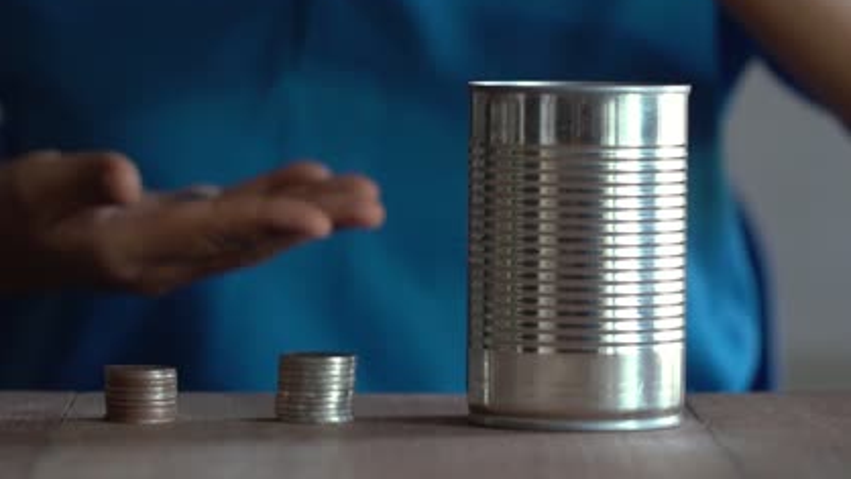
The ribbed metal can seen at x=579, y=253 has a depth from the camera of 1.12m.
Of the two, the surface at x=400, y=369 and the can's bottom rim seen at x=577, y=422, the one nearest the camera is the can's bottom rim seen at x=577, y=422.
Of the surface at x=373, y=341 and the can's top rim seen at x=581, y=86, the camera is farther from the surface at x=373, y=341.
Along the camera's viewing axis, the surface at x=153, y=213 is 1.43m out.
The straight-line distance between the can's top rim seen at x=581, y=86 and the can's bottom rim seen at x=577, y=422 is 0.11m.
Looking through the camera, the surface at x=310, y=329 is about 1.61m away.
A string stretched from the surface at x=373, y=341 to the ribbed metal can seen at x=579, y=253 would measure 0.50m.
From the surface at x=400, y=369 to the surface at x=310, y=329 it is 0.05m.
